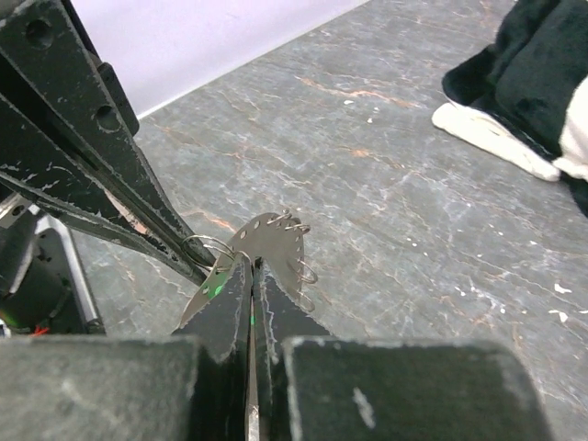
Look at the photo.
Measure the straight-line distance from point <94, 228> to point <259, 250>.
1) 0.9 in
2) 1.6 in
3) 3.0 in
3
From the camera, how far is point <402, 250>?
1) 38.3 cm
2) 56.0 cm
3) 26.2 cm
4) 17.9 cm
1
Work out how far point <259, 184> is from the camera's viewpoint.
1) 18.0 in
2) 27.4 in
1
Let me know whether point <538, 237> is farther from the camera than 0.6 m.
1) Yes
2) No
2
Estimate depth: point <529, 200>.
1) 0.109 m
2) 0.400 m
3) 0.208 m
2
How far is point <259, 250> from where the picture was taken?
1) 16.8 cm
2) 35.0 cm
1
